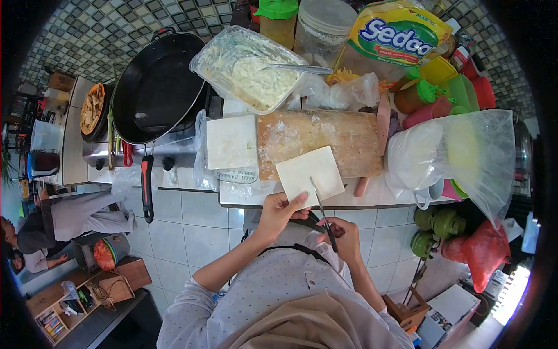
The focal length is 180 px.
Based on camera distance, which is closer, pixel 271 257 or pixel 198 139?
pixel 271 257

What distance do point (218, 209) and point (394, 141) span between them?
1.253m

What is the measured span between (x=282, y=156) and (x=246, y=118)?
106 millimetres

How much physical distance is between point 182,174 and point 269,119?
16.69 inches

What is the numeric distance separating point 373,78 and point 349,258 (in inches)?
13.29

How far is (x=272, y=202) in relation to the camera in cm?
31.9

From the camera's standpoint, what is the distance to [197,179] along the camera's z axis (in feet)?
1.392

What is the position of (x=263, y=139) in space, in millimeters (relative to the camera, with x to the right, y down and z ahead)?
(-16, -74, 324)

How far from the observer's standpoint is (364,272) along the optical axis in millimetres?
294

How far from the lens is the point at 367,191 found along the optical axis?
0.380m

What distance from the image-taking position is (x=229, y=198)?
0.389 meters

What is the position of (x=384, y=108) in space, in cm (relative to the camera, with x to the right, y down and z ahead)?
(26.1, -16.5, 33.0)

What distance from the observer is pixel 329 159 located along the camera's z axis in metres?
0.317

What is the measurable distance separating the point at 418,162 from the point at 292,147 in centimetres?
25.6

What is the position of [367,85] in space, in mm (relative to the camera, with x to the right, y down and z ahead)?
(164, -161, 243)

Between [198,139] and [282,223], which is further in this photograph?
[198,139]

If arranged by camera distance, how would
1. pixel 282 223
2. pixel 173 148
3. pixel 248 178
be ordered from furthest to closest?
pixel 173 148, pixel 248 178, pixel 282 223

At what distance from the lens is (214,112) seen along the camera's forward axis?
453 millimetres

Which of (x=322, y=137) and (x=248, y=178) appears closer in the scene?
(x=322, y=137)

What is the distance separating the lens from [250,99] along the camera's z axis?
25.8 cm

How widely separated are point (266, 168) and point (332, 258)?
0.276m

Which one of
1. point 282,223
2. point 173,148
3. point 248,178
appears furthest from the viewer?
point 173,148

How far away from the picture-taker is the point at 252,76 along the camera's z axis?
25.4 centimetres
